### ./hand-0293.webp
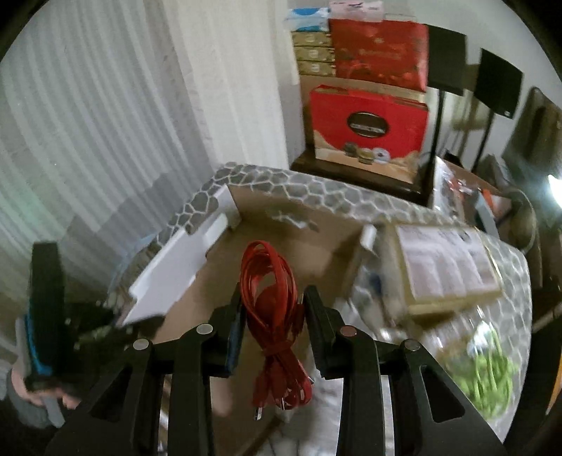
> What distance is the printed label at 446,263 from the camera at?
0.150 metres
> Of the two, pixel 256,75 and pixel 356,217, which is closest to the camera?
pixel 356,217
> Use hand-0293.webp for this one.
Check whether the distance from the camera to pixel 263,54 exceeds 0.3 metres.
yes
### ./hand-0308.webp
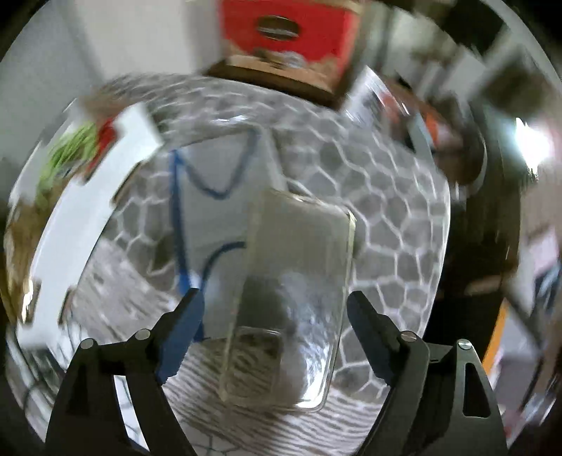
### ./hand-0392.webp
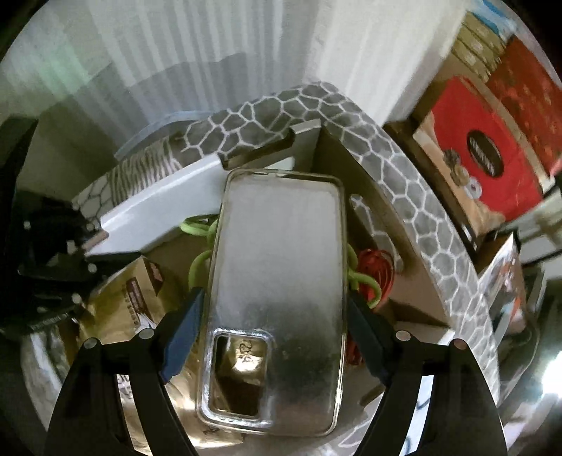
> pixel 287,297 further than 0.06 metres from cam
yes
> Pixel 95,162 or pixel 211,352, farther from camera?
pixel 95,162
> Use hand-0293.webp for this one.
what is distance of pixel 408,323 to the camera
0.144 metres
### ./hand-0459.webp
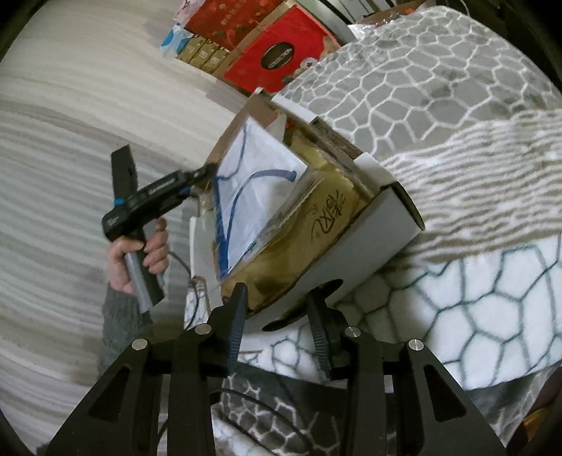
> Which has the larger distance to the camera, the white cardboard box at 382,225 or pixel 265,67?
pixel 265,67
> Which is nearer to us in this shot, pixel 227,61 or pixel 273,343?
pixel 273,343
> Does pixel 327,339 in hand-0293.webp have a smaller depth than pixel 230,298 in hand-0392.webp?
yes
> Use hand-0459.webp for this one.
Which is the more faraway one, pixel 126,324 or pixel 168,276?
pixel 168,276
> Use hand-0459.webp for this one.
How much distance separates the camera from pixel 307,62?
0.488 metres
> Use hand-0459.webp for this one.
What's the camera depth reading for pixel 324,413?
0.120 metres
